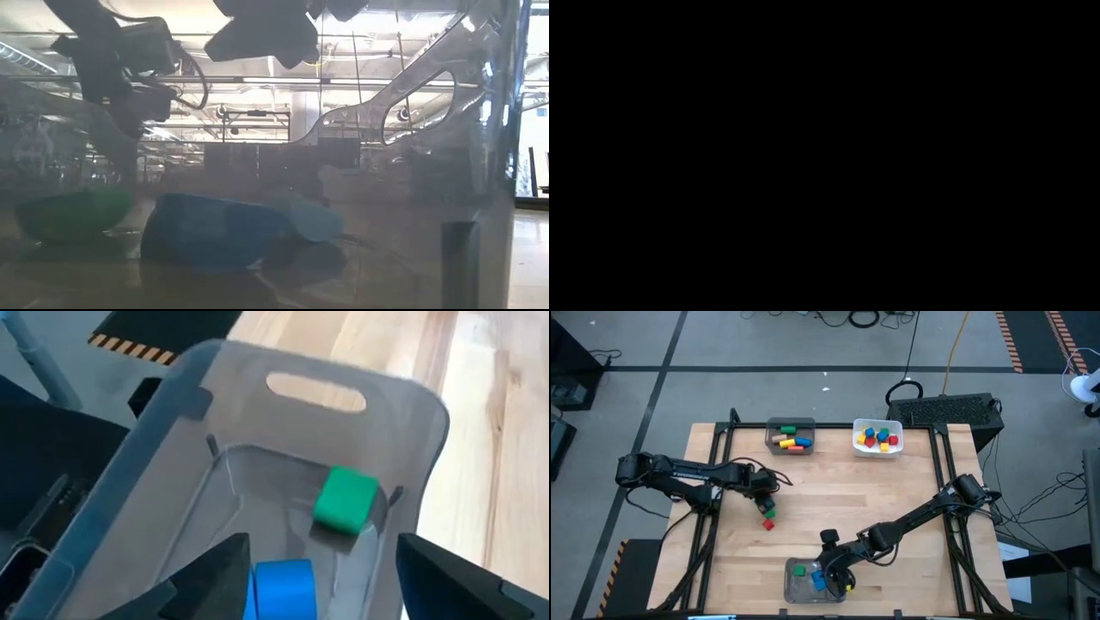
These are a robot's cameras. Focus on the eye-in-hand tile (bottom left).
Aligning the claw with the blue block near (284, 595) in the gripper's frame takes 1.3 cm to the left and 6.0 cm down.
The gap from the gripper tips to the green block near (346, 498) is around 10.4 cm.
